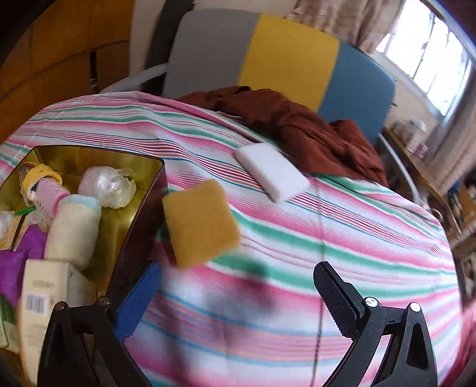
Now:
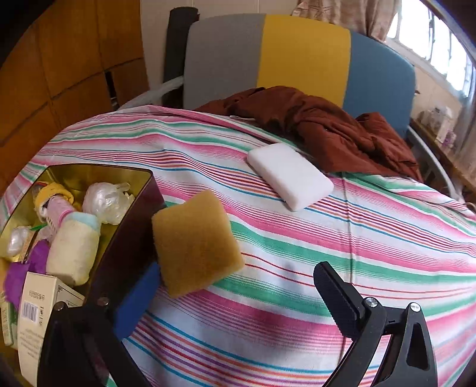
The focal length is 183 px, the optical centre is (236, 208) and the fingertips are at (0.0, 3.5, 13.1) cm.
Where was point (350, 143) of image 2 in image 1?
[325, 149]
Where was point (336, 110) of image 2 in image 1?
[316, 118]
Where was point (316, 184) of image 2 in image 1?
[294, 181]
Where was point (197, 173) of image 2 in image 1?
[192, 163]
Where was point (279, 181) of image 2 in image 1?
[264, 177]
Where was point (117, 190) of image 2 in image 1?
[119, 175]
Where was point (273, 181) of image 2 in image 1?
[259, 176]
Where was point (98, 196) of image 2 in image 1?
[101, 180]
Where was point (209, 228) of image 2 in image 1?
[214, 213]
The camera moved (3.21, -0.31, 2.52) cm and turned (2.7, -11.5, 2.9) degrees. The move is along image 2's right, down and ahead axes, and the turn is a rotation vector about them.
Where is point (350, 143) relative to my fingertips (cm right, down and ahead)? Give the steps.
Match in image 1: (325, 149)
Lens distortion: too large to triangulate
Estimated depth: about 21.4 cm
Right of the camera: about 16.3 cm
Down from the camera: about -9.3 cm
From the fingertips = (right, down, depth) - fingertips = (16.3, -9.3, 21.4) - (0.0, 3.5, 13.1) = (16.3, -12.8, 8.3) cm
Between the fingers? no
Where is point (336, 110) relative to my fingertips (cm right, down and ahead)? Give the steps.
Match in image 1: (316, 118)
Lens distortion: too large to triangulate
Estimated depth: about 21.6 cm
Right of the camera: about 15.0 cm
Down from the camera: about -14.7 cm
From the fingertips = (right, down, depth) - fingertips = (15.0, -14.7, 21.6) - (0.0, 3.5, 13.1) = (15.0, -18.2, 8.5) cm
Between the fingers? no
